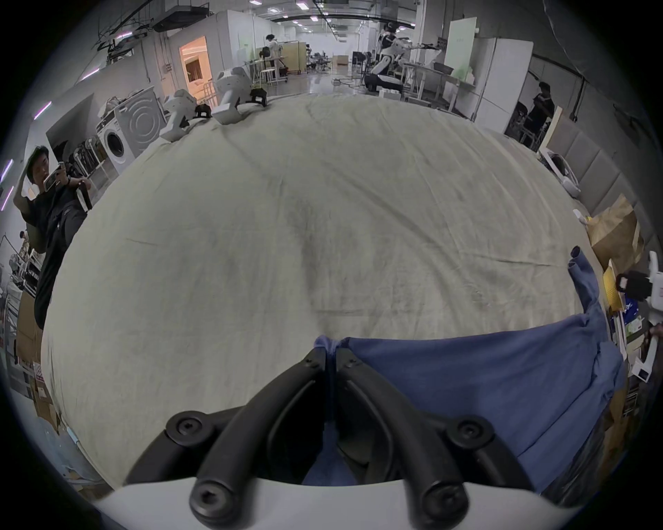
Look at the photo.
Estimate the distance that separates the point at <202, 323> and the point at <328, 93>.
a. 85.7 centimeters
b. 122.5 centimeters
a
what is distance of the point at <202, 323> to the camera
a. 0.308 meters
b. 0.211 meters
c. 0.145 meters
c
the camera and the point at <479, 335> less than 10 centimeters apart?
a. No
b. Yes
a
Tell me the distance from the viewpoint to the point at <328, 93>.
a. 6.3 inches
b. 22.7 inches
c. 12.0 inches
b
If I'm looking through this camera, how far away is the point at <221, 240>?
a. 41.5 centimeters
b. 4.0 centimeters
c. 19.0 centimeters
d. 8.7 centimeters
c
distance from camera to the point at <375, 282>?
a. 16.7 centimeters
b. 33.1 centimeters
a
